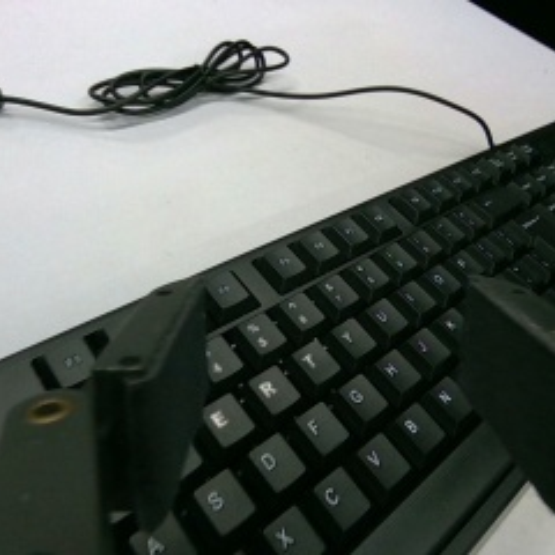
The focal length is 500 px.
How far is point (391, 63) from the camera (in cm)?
40.4
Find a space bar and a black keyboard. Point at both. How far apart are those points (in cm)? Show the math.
Space bar: pixel (419, 526), depth ≈ 14.7 cm
Black keyboard: pixel (348, 461), depth ≈ 15.6 cm
Gap across the image ≈ 2.6 cm
Depth gap = 15.6 − 14.7 = 0.9 cm
Distance = √(gap across the image² + depth gap²) = √(2.6² + 0.9²) = 2.8 cm
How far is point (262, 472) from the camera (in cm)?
14.3
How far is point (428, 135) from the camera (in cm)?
34.0
